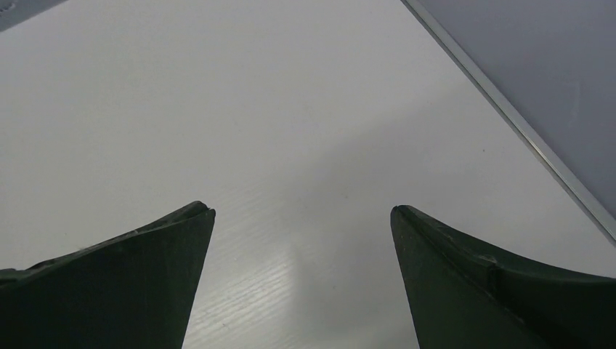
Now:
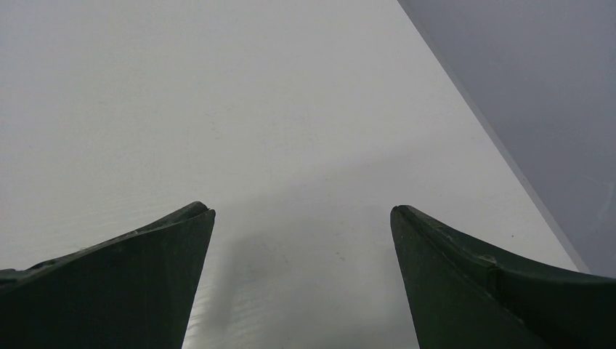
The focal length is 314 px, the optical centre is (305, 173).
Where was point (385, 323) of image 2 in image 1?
[386, 238]
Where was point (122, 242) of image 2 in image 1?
on the gripper
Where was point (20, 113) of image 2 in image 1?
[109, 149]
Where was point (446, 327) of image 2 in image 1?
on the gripper
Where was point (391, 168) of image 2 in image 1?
[378, 120]
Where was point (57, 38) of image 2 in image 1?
[112, 86]
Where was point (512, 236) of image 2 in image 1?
[489, 152]
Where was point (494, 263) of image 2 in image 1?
on the gripper
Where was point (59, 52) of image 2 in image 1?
[117, 97]
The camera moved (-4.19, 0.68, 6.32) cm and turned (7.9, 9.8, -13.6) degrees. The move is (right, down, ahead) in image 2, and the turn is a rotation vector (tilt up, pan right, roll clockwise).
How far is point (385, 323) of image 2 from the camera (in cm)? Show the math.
Match in image 1: (386, 238)
Lens distortion: small
Without the rotation = (386, 238) rotated by (-7.9, -9.8, 13.6) degrees = (310, 294)
Shift in x = 310 - 385 = -75 px
Pixels from centre = 310 - 305 = 5 px
Depth = (focal length * move right - pixels from centre * move ahead) / shift = (314 * (-4.19) - 5 * 6.32) / (-75) = (-1315.66 - 31.6) / (-75) = -1347.26 / (-75) = 18.0 cm
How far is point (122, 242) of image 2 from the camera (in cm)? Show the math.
Match in image 1: it moves with the camera, so can't triangulate
Estimated depth ~ 9.4 cm
